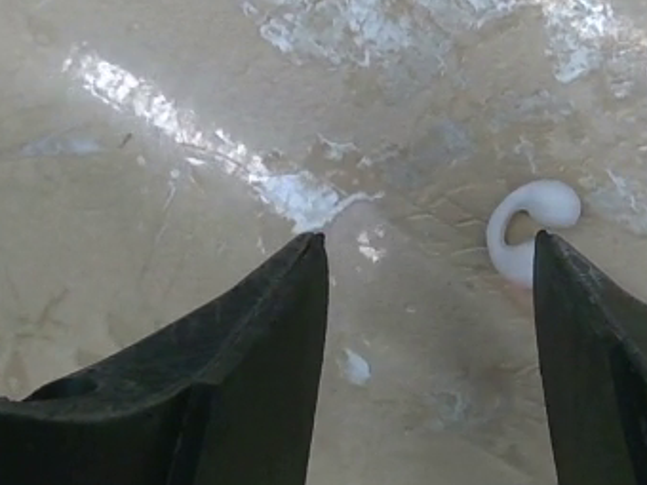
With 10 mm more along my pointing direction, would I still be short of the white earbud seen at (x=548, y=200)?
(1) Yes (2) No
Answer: (1)
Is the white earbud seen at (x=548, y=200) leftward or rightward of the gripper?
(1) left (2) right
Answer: (2)
